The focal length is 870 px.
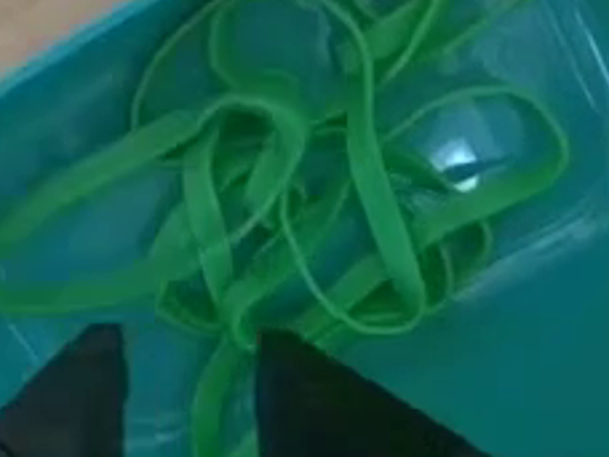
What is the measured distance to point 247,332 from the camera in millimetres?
177

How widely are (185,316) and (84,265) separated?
25mm

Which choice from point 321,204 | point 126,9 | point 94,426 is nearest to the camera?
point 94,426

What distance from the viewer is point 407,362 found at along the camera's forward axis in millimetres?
185

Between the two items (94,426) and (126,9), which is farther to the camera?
(126,9)

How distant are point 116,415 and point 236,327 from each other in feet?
0.312

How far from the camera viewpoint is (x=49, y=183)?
16.7cm

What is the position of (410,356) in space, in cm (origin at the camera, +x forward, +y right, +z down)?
(18.5, 2.0, 2.6)

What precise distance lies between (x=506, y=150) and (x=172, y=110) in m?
0.067

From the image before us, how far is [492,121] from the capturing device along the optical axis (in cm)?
18.1

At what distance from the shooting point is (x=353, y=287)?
0.177 meters

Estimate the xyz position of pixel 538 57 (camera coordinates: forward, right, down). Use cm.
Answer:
(17.8, 4.3, -3.3)

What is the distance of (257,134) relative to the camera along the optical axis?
165mm

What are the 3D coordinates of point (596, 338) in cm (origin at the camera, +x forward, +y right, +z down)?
(17.3, 5.2, 2.0)

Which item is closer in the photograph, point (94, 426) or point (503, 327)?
point (94, 426)

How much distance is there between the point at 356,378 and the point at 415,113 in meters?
0.091

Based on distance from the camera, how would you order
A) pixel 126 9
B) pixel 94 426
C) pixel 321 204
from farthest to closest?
1. pixel 321 204
2. pixel 126 9
3. pixel 94 426

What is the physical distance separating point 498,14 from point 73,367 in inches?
4.56

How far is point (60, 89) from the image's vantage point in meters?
0.163

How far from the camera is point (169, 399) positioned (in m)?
0.190

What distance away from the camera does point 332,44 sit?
16.9 centimetres

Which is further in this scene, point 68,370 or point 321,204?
point 321,204
